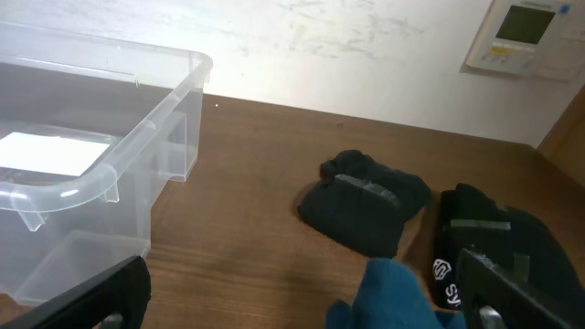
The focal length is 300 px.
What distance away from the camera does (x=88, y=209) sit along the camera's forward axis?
186 millimetres

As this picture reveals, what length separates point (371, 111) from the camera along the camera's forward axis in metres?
0.628

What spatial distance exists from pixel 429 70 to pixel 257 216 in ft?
1.511

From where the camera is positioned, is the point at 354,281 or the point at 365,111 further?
the point at 365,111

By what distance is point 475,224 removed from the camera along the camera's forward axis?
1.047ft

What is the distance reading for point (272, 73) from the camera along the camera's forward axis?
0.587 metres

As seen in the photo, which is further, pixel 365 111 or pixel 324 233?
pixel 365 111

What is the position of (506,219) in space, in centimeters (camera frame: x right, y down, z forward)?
(23.7, 6.1, 32.1)

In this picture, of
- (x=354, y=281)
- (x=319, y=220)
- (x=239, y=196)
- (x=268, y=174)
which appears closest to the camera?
(x=354, y=281)

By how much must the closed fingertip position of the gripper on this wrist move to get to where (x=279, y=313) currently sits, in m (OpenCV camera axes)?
(-0.009, 0.092, 0.155)

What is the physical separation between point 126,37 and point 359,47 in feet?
1.439

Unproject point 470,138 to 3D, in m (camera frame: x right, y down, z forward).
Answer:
(0.392, -0.055, 0.641)

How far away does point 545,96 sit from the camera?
606mm

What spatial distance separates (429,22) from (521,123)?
1.063 feet

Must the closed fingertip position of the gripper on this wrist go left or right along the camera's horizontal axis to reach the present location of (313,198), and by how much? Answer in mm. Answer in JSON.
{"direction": "right", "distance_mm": 28}

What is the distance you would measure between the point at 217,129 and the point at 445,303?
394mm

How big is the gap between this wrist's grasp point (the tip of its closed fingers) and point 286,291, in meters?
0.191

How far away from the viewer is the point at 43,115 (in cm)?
40.0

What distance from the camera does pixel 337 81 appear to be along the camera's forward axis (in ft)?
1.948

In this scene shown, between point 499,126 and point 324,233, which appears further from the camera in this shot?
point 499,126

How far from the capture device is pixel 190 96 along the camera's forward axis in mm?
303

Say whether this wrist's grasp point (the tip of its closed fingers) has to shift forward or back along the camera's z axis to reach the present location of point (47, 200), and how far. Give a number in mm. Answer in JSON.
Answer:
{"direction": "forward", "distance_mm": 47}

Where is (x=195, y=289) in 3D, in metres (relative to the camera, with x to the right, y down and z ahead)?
(-0.082, 0.109, 0.256)

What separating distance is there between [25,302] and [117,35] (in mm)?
491

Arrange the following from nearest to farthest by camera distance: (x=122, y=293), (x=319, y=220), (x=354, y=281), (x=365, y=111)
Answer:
1. (x=122, y=293)
2. (x=354, y=281)
3. (x=319, y=220)
4. (x=365, y=111)

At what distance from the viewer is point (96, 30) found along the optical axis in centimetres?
54.6

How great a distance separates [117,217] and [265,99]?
444 mm
